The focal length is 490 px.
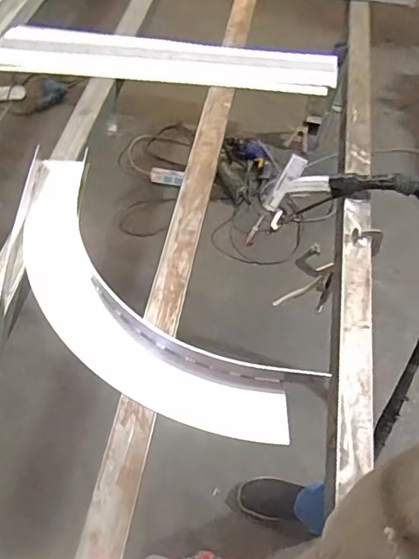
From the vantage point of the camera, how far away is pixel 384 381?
1.48 m

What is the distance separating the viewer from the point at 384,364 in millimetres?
1493

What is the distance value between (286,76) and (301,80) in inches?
1.31

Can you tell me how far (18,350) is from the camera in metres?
1.26

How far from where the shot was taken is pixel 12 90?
6.499 ft

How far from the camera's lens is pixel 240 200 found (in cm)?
180.6

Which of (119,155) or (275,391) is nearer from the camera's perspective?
(275,391)

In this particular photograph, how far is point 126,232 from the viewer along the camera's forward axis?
1.69 m

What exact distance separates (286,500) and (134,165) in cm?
124.4

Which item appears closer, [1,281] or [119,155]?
[1,281]

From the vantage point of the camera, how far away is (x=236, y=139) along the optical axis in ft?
6.44

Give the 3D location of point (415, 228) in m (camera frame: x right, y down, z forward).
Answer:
(0.669, -0.160, 1.787)

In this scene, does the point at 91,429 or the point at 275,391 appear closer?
the point at 275,391

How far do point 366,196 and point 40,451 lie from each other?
1.00m

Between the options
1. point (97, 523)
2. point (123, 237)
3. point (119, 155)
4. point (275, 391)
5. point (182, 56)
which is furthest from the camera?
point (119, 155)

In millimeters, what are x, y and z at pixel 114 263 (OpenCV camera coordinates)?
(-320, -50, 1621)

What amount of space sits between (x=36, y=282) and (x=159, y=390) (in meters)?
0.28

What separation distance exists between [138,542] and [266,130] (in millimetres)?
1523

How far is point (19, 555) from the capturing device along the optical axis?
1043mm

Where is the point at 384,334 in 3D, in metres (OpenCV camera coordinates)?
(0.497, 0.168, 1.521)

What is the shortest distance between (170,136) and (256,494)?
1.37 meters

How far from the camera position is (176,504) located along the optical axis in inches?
47.56

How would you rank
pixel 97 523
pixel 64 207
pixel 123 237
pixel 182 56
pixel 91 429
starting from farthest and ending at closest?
1. pixel 123 237
2. pixel 91 429
3. pixel 182 56
4. pixel 64 207
5. pixel 97 523
